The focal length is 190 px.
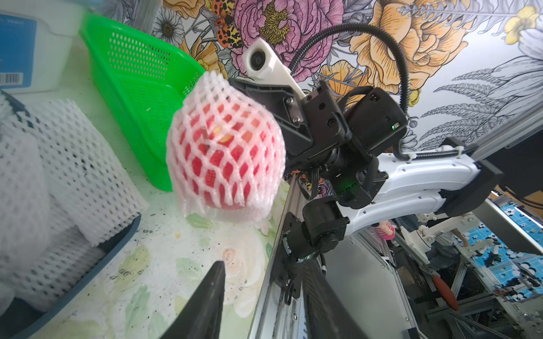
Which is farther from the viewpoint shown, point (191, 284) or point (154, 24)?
point (154, 24)

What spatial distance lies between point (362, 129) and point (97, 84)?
472mm

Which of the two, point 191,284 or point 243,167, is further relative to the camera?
point 191,284

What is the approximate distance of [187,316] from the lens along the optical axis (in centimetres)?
6.2

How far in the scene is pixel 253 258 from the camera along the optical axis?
0.367 m

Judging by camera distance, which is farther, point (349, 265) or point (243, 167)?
point (349, 265)

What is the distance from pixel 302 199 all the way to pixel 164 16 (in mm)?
749

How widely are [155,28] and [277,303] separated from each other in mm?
862

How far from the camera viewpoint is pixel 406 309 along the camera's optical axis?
0.645 m

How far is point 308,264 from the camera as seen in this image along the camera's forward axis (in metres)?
0.088

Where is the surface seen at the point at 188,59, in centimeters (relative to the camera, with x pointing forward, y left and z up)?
(51.7, 21.0, 26.6)

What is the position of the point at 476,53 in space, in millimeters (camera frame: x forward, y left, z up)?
(482, -534, 262)

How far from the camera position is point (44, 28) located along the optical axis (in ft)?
0.792

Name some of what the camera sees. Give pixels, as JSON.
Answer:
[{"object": "foam net", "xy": [188, 164]}]

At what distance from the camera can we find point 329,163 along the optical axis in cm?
23.7

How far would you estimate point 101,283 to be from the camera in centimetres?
21.3

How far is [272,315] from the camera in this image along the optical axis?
32.2cm

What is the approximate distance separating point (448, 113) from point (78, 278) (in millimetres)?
825
